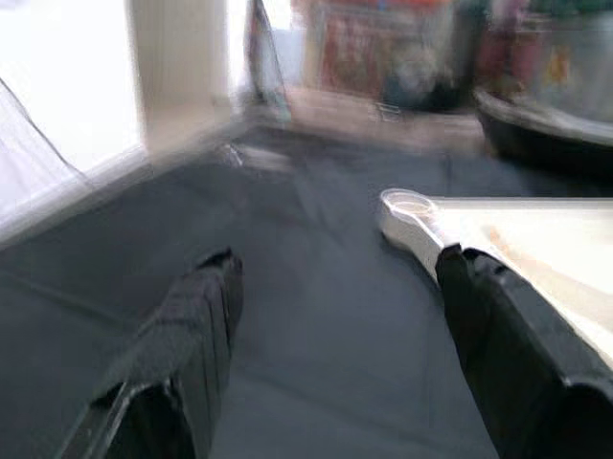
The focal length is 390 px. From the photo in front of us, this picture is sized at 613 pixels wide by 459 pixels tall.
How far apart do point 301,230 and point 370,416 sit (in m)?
0.229

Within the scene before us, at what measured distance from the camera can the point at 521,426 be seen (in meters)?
0.067

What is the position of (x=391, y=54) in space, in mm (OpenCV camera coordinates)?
(202, -415, 934)

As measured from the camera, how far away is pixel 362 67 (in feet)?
3.156

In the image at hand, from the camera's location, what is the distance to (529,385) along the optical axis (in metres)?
0.065

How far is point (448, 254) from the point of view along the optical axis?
99 mm

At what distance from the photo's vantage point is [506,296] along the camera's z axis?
0.074m

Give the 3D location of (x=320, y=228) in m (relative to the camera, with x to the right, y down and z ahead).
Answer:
(0.015, 0.003, 0.443)

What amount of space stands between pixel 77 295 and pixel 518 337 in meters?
0.325

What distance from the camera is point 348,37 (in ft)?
3.088

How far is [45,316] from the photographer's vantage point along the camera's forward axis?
0.282 meters

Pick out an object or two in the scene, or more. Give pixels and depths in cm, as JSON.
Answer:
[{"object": "empty corner socket", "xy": [407, 205], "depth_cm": 44.9}]

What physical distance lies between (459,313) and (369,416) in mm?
179

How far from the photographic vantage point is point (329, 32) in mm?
944

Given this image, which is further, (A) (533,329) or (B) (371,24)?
(B) (371,24)

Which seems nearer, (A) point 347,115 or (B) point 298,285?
(B) point 298,285

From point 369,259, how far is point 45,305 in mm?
282

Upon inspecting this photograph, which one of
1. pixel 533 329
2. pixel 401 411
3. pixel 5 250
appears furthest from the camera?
pixel 5 250
